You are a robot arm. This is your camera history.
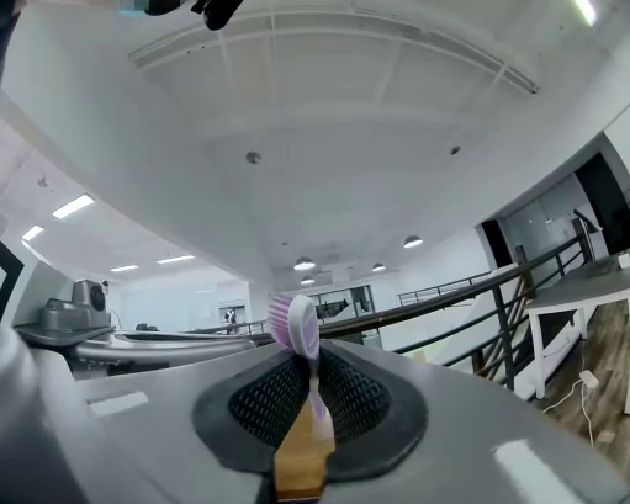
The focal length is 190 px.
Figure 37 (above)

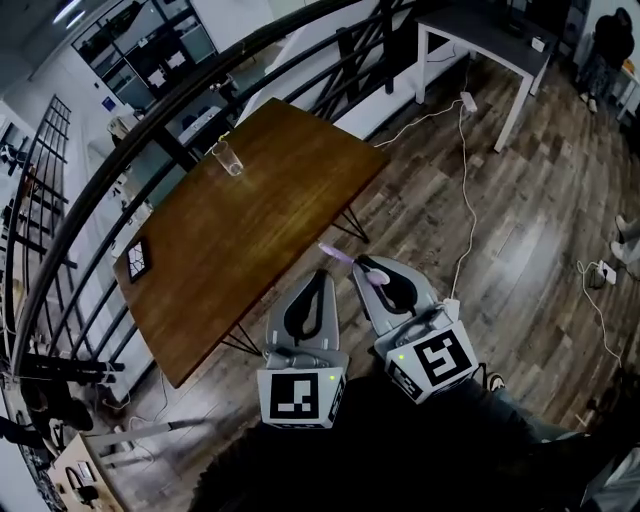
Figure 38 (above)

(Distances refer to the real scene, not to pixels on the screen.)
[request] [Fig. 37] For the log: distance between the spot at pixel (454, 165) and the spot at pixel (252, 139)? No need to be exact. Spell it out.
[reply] four hundred twenty-eight centimetres
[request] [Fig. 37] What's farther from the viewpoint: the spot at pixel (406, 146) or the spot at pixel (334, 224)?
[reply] the spot at pixel (334, 224)
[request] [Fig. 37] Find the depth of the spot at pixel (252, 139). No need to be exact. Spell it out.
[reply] two hundred forty centimetres
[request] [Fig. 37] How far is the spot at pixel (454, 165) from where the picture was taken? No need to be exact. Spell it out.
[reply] three hundred forty-four centimetres
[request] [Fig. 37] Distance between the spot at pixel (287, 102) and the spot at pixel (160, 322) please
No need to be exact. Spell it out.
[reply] six hundred twenty-three centimetres
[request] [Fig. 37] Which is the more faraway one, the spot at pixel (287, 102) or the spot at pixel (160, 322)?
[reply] the spot at pixel (160, 322)
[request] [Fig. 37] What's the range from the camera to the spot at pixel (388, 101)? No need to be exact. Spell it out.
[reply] two hundred eight centimetres
